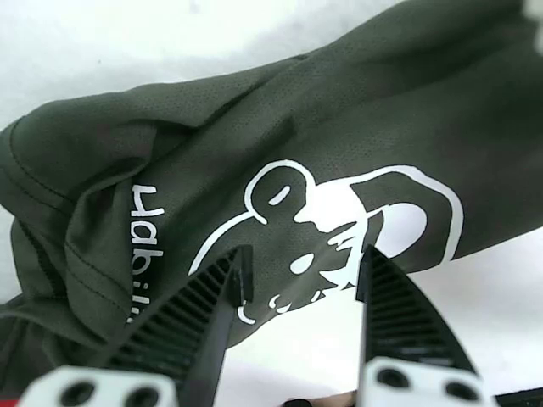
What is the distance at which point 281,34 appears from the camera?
0.513ft

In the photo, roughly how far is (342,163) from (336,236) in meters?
0.03

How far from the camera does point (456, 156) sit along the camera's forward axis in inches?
6.21

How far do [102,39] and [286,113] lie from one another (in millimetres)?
81

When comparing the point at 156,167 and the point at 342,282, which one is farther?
the point at 342,282

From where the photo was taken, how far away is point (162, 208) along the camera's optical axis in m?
0.17

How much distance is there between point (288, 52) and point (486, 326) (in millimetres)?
209

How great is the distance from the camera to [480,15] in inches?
5.32

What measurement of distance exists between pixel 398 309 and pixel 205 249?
9.2cm

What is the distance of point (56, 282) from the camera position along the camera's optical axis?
17.9 centimetres

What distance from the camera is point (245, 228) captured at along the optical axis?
0.16m

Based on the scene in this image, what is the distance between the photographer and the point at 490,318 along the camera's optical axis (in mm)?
240

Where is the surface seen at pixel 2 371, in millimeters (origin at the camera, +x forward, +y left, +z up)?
(177, 125, -78)

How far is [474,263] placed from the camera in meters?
0.22

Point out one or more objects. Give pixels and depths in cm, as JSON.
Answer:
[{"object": "shirt", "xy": [339, 102], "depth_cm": 14.7}]

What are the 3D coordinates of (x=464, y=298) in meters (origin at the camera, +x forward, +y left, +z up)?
(0.231, -0.116, -0.058)

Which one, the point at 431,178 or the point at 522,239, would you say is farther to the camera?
the point at 522,239

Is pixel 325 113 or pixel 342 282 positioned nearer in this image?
pixel 325 113
